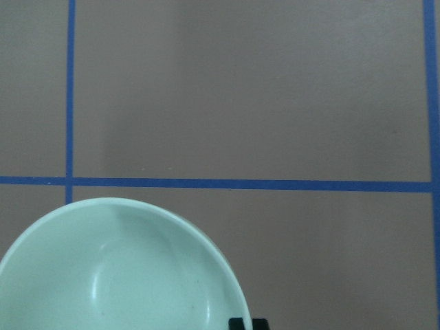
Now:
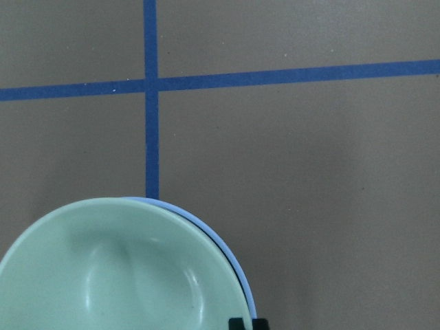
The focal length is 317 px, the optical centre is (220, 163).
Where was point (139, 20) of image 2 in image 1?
[64, 140]
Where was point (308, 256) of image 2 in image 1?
hidden
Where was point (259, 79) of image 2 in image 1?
[128, 183]
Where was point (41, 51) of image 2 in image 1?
[11, 154]
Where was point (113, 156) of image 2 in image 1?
hidden
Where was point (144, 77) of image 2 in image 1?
[65, 176]
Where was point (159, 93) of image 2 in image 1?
[73, 186]
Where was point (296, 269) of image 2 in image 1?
hidden
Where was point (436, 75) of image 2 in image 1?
[229, 190]
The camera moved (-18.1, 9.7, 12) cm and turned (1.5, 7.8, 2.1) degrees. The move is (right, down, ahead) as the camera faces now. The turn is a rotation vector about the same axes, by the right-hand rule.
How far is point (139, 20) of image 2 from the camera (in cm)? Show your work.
In image 1: (64, 140)
Lens distortion: small
With the camera's turn undone = (64, 140) rotated by (-1.5, -7.8, -2.1) degrees = (6, 154)
Shift in y = 154 - 20 = 134 px
Pixels from centre = 154 - 163 = -9 px
Depth = (focal length * move down - pixels from centre * move ahead) / shift = (317 * 9.7 - (-9) * 12) / 134 = (3074.9 - (-108)) / 134 = 3182.9 / 134 = 23.8 cm
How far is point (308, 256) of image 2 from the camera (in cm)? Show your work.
In image 1: hidden, so can't triangulate
Estimated depth ~ 21.4 cm
